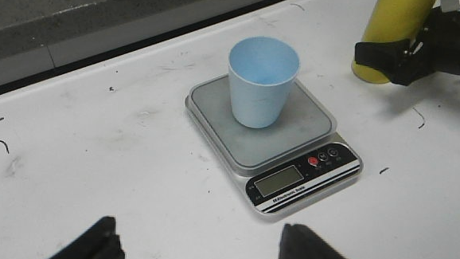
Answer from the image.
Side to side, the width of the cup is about 66 millimeters.
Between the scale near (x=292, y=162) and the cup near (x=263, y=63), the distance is 119 millimeters.
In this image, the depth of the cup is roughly 448 millimeters.
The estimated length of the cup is 99 millimeters.
